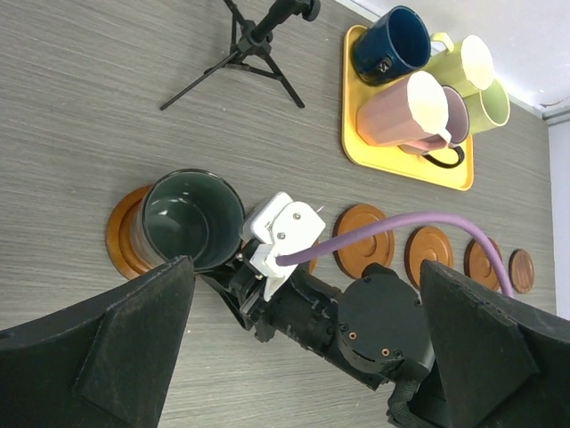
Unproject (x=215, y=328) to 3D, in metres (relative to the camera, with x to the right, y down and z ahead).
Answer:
(-0.076, 0.127, 0.432)

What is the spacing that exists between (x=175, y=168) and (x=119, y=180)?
58 millimetres

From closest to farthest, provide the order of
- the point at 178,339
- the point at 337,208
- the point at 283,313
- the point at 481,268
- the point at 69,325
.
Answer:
the point at 69,325 < the point at 178,339 < the point at 283,313 < the point at 337,208 < the point at 481,268

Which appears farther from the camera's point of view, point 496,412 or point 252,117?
point 252,117

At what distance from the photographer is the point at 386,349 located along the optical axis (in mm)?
229

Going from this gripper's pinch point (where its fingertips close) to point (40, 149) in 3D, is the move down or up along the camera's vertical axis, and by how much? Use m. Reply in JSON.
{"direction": "up", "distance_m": 0.078}

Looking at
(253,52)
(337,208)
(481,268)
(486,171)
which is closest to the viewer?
(253,52)

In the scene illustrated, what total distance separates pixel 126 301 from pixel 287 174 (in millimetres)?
412

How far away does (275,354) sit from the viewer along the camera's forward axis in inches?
18.29

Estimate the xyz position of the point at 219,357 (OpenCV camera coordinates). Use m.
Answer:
(-0.072, 0.159, 0.431)

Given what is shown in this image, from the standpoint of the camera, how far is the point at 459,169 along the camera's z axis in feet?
2.244

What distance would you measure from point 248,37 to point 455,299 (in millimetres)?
384

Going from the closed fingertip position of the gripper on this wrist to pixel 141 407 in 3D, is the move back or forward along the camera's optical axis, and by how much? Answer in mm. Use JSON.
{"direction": "back", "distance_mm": 43}

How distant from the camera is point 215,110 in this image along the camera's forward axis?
462 millimetres

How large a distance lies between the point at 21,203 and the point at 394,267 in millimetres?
471

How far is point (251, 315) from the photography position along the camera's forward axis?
30.0 cm

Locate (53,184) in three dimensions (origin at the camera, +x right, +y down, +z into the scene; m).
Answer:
(-0.214, -0.028, 0.371)

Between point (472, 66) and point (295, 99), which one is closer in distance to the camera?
point (295, 99)

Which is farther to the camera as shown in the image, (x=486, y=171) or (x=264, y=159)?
(x=486, y=171)

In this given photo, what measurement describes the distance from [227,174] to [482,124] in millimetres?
441

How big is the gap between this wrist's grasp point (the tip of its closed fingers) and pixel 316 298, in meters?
0.176

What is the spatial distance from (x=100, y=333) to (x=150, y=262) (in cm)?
28.7

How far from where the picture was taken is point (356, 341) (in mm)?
233

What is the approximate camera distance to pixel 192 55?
454 millimetres

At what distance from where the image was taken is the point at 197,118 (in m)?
0.450

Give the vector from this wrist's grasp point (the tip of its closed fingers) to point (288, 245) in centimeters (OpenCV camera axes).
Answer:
(-0.5, 0.3, 12.0)

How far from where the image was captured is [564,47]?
2.206 ft
